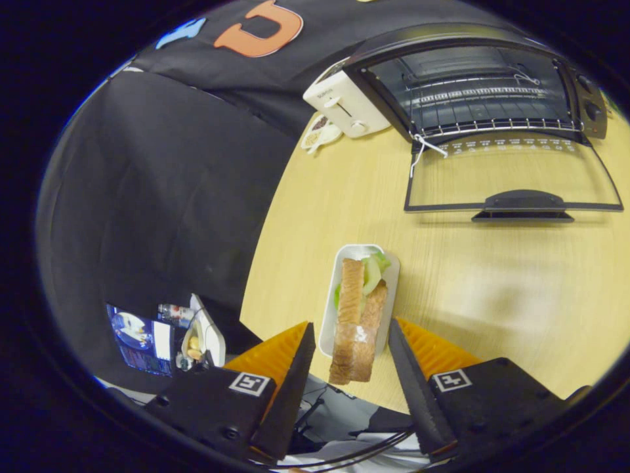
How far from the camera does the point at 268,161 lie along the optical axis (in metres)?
0.782

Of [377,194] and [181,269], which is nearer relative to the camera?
[377,194]

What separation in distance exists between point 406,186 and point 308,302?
25.5 cm

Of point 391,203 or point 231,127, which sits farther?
point 231,127

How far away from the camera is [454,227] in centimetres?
20.4

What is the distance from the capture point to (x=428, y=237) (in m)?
0.225

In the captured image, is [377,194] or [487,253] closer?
[487,253]

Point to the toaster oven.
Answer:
(483,92)

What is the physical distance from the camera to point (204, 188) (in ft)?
2.248

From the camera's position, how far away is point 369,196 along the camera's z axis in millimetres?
315

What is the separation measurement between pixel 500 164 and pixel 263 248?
0.495 meters

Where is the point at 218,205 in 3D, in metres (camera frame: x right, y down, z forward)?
(-0.375, -0.134, 0.738)

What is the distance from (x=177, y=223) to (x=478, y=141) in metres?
0.888

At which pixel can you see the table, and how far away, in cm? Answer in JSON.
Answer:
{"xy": [516, 289], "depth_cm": 13.1}

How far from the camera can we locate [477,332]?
145 millimetres

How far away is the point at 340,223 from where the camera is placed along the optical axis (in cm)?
34.0

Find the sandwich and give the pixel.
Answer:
[358, 319]

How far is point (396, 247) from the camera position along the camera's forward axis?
253 mm

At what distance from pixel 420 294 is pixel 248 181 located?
75.0cm

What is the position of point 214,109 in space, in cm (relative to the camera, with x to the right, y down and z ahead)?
(-41.9, -55.3, 59.3)
